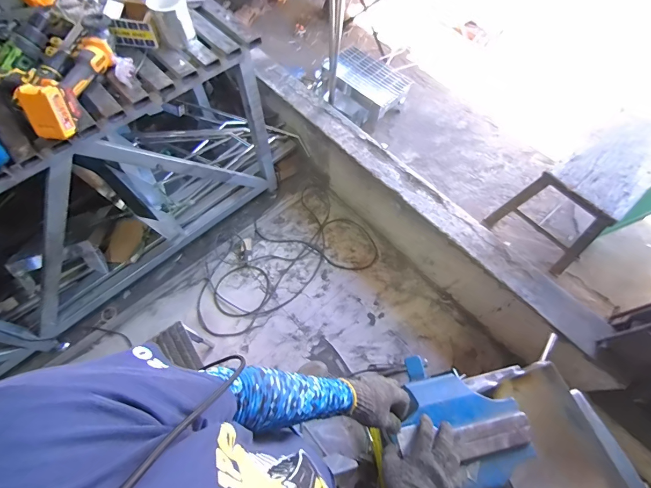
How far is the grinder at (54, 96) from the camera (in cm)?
86.0
